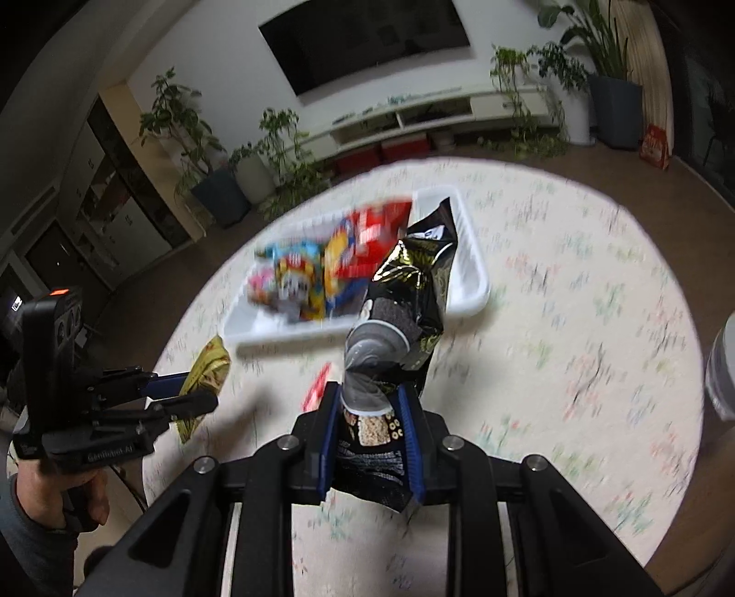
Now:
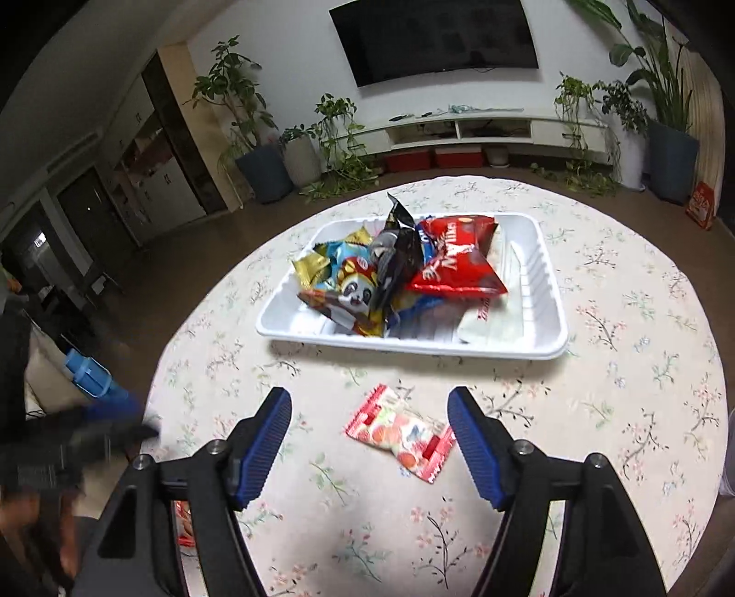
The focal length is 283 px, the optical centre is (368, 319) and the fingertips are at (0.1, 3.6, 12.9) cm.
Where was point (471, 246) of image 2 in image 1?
[379, 226]
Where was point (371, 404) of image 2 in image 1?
[321, 383]
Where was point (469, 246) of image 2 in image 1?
[378, 226]
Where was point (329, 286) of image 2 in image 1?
[271, 286]
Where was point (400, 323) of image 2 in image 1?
[337, 305]
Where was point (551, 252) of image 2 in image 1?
[477, 215]
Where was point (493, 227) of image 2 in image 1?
[408, 204]
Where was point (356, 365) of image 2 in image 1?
[308, 352]
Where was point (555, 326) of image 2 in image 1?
[476, 281]
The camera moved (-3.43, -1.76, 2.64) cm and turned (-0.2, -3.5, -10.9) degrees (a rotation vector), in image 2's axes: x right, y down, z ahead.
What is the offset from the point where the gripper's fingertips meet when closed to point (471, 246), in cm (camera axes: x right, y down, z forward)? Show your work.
In image 1: (379, 226)
Lens distortion: too large to triangulate
Depth by eye: about 18.5 cm
Right of the camera: about 7.2 cm
Down from the camera: about -5.1 cm
Offset = (right, down, depth) - fingertips = (7.2, -5.1, 18.5) - (0.1, 3.6, 12.9) = (7.1, -8.7, 5.6) cm
If I closed now, would that point be between the fingertips? no
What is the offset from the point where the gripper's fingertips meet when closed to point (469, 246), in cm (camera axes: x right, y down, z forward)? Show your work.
In image 1: (378, 226)
Lens distortion: too large to triangulate
Depth by eye: about 18.5 cm
Right of the camera: about 7.1 cm
Down from the camera: about -5.1 cm
Offset = (right, down, depth) - fingertips = (7.1, -5.1, 18.5) - (0.1, 3.6, 12.9) = (7.0, -8.7, 5.6) cm
If I closed now, would that point be between the fingertips? no
